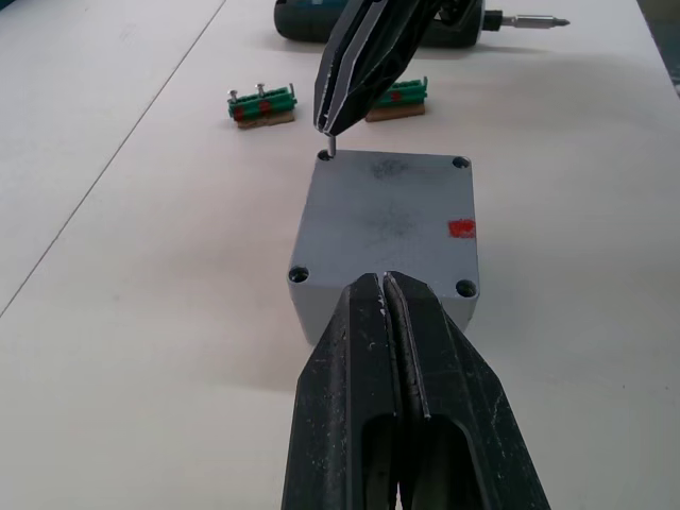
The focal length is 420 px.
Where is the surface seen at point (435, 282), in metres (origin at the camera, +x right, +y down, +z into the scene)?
(0.035, 0.010, 0.155)

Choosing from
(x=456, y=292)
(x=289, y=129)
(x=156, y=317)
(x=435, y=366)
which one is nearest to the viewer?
(x=435, y=366)

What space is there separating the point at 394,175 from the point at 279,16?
0.827 ft

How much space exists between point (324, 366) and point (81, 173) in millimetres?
307

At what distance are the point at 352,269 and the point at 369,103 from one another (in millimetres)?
71

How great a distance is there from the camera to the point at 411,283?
0.272ft

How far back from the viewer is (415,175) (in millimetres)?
190

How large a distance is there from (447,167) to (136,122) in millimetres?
261

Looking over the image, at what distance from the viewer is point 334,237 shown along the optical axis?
0.566 feet

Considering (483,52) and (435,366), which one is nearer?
(435,366)

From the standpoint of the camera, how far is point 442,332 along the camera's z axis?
69mm

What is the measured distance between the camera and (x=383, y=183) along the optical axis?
0.618 ft

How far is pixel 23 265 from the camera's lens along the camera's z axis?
0.26 m

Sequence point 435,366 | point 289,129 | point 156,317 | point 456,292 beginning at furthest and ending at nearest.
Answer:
point 289,129 → point 156,317 → point 456,292 → point 435,366

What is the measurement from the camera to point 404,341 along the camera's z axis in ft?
0.23

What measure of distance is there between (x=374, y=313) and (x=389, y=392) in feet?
0.06

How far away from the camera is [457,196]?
7.09 inches

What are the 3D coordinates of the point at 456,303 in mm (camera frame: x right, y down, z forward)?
(42, 18, 152)

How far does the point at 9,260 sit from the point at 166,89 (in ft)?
0.60

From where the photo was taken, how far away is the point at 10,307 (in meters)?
0.24

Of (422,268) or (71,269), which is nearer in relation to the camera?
(422,268)

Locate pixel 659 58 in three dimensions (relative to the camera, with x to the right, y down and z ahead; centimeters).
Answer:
(26.7, -16.3, 34.6)

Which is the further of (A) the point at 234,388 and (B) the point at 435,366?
(A) the point at 234,388
